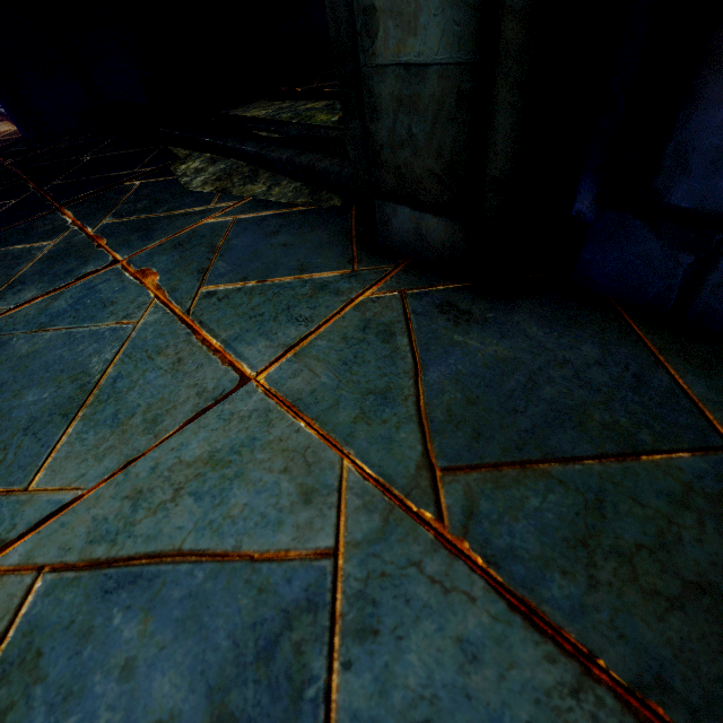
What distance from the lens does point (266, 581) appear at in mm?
627

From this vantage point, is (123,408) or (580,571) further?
(123,408)

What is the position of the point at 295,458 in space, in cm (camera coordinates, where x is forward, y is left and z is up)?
(79, 14, -21)

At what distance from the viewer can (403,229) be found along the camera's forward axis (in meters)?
1.27

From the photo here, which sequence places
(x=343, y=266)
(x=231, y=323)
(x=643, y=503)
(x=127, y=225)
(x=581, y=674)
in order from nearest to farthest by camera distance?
(x=581, y=674) → (x=643, y=503) → (x=231, y=323) → (x=343, y=266) → (x=127, y=225)

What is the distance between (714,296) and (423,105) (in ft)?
2.81

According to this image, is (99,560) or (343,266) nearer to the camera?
(99,560)

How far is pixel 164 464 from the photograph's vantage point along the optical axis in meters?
0.83

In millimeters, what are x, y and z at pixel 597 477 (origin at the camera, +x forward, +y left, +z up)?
(688, -449, -221)

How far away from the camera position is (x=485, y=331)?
3.30 feet

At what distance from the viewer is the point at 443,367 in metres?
0.94

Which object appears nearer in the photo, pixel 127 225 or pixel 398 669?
pixel 398 669

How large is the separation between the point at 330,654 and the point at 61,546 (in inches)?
23.1

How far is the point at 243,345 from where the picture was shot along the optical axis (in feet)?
3.61

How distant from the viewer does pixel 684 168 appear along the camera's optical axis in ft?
2.50

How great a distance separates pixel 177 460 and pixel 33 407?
0.57 meters

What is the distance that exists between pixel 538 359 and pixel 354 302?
1.88ft

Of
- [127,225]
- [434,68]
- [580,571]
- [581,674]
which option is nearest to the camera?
[581,674]

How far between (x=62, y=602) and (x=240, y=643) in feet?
1.17

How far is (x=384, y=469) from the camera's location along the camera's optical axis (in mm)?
765

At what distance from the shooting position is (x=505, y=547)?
629 mm

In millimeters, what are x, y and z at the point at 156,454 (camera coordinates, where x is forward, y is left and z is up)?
(848, 481, -219)

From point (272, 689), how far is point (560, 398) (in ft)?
2.50
